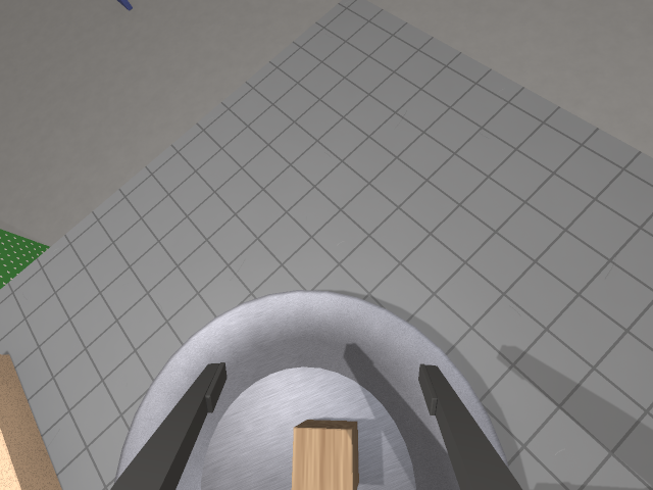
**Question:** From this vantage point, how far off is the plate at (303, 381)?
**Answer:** I'd estimate 266 mm.

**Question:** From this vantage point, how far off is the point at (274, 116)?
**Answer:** I'd estimate 364 mm.

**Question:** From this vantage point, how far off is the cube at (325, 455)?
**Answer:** I'd estimate 213 mm.

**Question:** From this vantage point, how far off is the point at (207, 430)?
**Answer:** I'd estimate 265 mm.

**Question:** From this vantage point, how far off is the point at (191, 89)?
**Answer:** I'd estimate 1711 mm.

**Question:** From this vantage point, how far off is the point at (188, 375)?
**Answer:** I'd estimate 270 mm.

